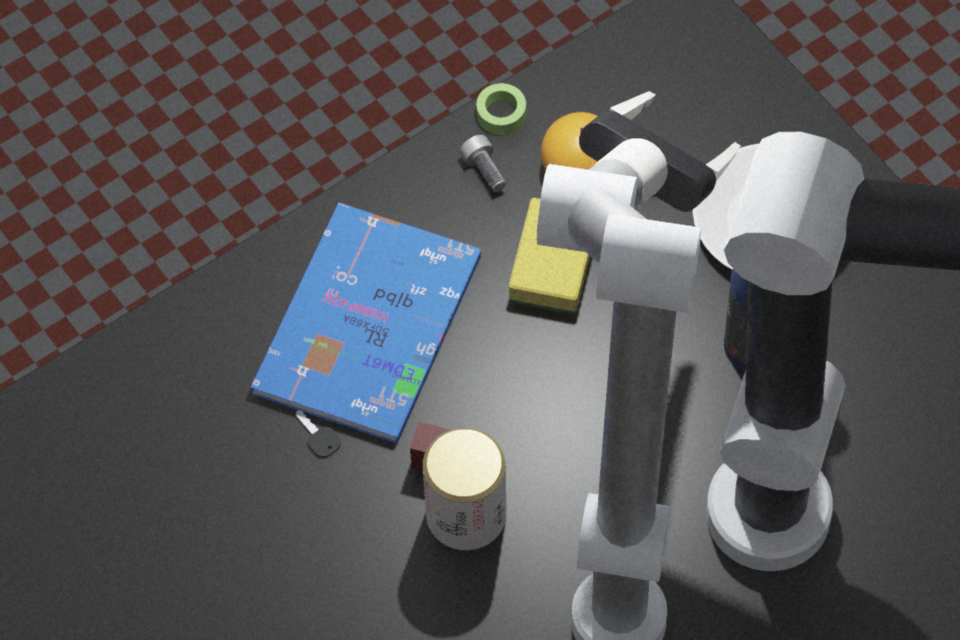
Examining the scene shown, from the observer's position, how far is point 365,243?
300.8cm

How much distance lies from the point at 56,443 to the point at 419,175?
0.446m

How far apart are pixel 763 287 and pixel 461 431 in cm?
45.9

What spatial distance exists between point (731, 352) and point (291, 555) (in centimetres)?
45.6

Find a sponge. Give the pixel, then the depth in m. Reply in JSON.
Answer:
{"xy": [546, 272], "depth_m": 2.969}

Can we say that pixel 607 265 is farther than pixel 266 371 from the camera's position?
No

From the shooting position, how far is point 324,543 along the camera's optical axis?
287.1 centimetres

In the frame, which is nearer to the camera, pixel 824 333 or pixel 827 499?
pixel 824 333

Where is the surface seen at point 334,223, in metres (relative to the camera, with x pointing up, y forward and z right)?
(0.093, 3.020, -0.141)

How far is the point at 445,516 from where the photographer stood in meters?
2.807

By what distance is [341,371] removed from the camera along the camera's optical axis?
294.1 centimetres

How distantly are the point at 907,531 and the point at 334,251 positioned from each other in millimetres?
608

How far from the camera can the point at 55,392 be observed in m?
2.951

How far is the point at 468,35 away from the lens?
4089mm

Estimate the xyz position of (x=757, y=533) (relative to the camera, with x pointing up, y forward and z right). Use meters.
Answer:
(-0.193, 2.830, 0.252)

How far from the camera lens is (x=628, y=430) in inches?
98.66

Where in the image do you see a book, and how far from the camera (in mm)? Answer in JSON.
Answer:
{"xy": [367, 322], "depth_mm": 2966}

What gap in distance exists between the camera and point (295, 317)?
116.92 inches
